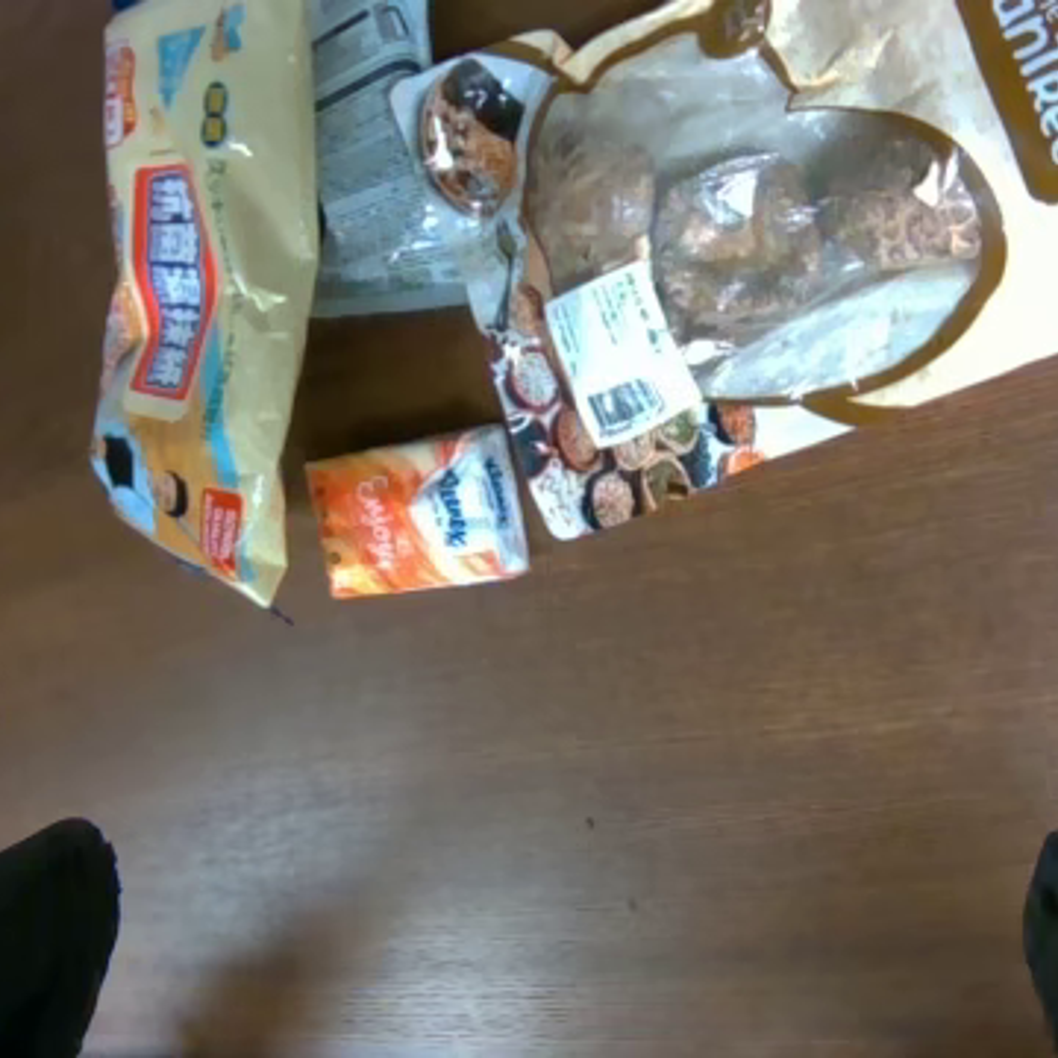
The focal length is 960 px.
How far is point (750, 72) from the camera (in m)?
0.263
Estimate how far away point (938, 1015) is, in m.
0.312
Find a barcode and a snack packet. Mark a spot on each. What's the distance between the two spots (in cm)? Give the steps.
Barcode: at (624, 407), depth ≈ 30.0 cm
Snack packet: at (815, 204), depth ≈ 26.2 cm
Difference in the image plane ≈ 7.2 cm
Depth difference = 30.0 - 26.2 = 3.8 cm
Total distance = sqrt(difference in the image plane^2 + depth difference^2) = sqrt(7.2^2 + 3.8^2) = 8.1 cm
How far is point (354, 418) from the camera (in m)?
0.370
